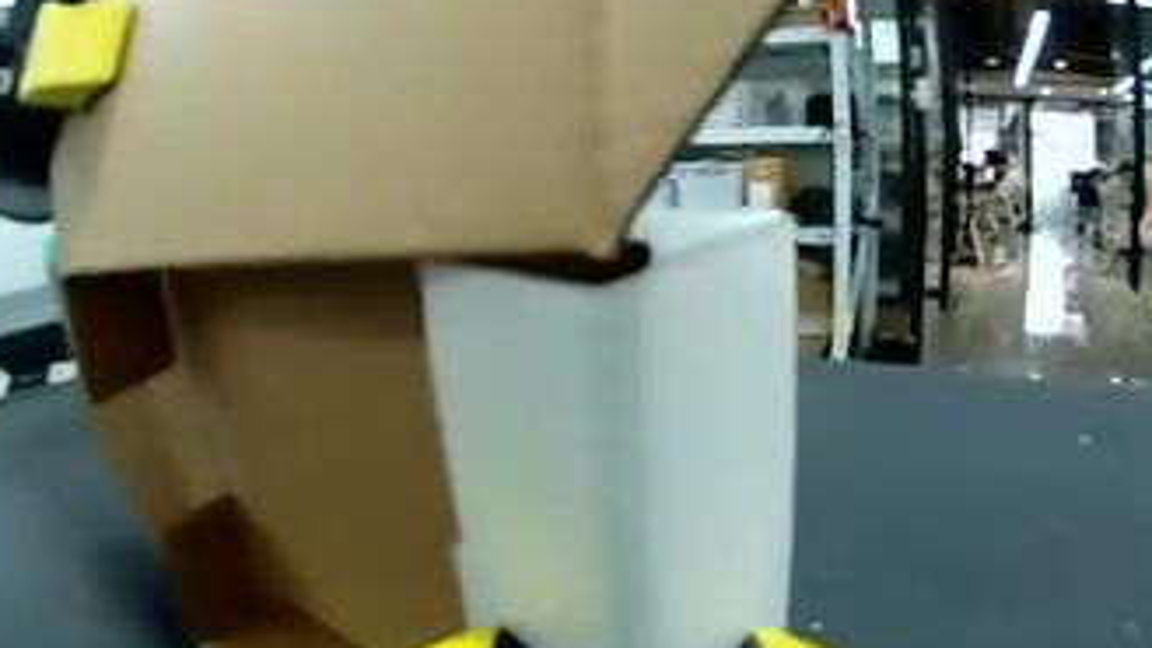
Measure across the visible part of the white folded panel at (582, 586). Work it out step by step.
True size ≈ 5.1 cm
Opposite edges: (460, 591), (789, 580)
Apparent size = √((789 - 460)² + (591 - 580)²) = 329 px
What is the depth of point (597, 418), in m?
0.083
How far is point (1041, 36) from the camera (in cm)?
443.0
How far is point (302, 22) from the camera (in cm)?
9.5
